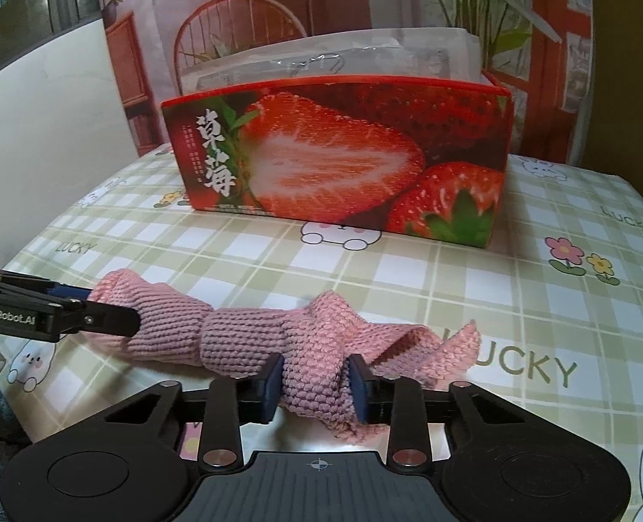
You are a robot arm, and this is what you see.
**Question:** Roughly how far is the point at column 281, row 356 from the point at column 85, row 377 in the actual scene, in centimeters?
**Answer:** Approx. 17.0 cm.

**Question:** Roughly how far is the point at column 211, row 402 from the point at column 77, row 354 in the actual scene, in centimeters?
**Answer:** Approx. 20.9 cm.

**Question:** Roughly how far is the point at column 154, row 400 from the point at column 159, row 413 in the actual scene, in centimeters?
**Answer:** Approx. 1.1 cm.

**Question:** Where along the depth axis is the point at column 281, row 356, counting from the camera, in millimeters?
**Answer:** Approx. 132 mm.

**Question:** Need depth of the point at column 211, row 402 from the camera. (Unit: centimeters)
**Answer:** Approx. 7.5 cm.

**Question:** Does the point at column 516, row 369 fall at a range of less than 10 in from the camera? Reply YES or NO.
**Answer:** YES.

